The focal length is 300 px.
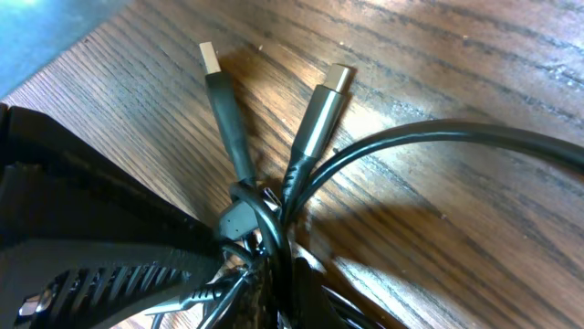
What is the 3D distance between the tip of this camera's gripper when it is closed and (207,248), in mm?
33

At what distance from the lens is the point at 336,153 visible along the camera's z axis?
0.096 m

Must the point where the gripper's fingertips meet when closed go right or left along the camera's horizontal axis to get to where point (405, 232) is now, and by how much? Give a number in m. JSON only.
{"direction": "right", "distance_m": 0.036}

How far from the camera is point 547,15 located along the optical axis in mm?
66

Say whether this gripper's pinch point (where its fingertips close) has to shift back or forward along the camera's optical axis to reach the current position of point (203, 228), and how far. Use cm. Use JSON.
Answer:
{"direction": "forward", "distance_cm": 2.1}

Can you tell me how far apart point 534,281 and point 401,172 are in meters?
0.044

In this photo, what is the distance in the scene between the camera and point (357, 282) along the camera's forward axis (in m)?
0.102

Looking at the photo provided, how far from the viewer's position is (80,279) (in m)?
0.078

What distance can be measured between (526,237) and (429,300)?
0.109 ft

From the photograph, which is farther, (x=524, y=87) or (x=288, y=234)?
(x=288, y=234)

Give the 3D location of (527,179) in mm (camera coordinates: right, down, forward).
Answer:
(60, 4, 74)

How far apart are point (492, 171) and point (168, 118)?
0.121 metres

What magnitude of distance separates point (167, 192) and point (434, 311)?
0.118m

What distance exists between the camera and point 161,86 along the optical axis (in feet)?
0.421

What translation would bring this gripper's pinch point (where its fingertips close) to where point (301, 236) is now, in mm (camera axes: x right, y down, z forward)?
(5, -8, 14)

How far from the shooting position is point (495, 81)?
73mm

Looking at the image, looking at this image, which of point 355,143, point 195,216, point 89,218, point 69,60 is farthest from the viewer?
point 69,60

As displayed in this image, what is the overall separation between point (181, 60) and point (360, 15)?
0.074 meters

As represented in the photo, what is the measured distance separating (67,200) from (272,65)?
0.231 feet

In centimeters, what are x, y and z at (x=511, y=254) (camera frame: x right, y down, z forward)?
(6.0, 2.5, 7.9)

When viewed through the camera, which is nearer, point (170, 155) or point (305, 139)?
point (305, 139)

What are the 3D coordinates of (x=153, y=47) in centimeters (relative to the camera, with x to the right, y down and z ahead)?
(-5.8, -5.0, 12.6)

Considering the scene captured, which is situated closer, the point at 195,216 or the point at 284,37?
the point at 284,37

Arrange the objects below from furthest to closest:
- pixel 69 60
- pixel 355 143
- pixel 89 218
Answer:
pixel 69 60 > pixel 355 143 > pixel 89 218

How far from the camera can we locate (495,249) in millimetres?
80

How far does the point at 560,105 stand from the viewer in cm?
6.8

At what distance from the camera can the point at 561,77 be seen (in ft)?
0.221
